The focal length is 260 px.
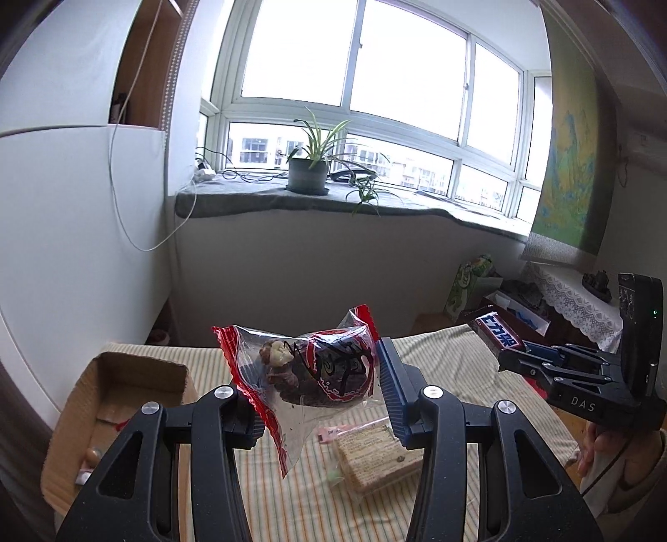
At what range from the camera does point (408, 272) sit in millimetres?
932

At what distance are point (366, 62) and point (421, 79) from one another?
1.320 feet

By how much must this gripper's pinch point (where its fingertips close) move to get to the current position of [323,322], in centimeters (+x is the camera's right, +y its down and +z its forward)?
(-1.9, 13.1, 80.6)

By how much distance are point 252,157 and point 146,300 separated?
106.5 cm

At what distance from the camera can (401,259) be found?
2.936 ft

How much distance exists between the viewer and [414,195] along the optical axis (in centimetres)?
130.7

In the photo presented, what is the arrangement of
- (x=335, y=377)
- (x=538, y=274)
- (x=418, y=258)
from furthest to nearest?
(x=538, y=274), (x=418, y=258), (x=335, y=377)

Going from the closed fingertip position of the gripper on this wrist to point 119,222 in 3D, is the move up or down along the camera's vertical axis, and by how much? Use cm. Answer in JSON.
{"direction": "up", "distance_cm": 15.1}

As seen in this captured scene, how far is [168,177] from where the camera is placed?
0.61m

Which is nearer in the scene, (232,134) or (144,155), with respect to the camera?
(144,155)

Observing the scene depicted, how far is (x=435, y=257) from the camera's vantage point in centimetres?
93.3

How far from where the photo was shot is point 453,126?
1.45 meters

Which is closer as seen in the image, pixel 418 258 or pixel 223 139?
pixel 418 258

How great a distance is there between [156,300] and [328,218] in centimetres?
57.4

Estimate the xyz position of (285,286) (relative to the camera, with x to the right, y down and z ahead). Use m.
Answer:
(-0.143, 0.027, 0.835)

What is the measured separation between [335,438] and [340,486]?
7.0 centimetres

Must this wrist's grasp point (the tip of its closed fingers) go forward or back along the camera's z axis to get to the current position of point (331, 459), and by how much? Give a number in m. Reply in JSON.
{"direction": "forward", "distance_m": 0.131}

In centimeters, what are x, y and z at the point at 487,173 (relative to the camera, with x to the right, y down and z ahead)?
(126.7, -83.5, 165.3)

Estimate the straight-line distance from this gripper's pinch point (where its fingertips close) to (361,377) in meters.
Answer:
0.03

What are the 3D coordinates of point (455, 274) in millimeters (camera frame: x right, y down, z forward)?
(544, -12, 1007)

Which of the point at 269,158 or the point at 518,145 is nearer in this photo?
the point at 269,158

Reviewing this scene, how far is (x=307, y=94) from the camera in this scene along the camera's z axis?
3.934ft

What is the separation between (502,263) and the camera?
1.04m

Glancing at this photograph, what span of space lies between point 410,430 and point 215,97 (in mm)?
1537

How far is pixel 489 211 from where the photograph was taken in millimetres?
1633

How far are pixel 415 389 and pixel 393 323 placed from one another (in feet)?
3.27

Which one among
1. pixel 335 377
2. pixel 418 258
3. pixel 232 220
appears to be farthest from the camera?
pixel 418 258
